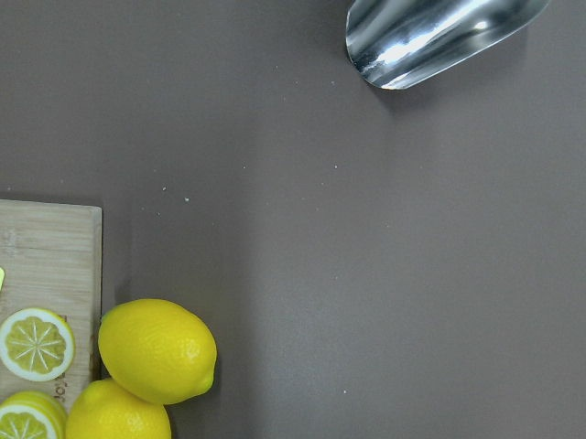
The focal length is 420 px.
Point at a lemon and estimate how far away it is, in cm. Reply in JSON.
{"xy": [157, 347], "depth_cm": 28.4}
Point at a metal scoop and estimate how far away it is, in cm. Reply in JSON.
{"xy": [401, 41], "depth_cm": 29.8}
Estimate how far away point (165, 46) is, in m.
0.32
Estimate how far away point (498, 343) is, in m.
0.34
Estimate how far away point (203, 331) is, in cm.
30.7
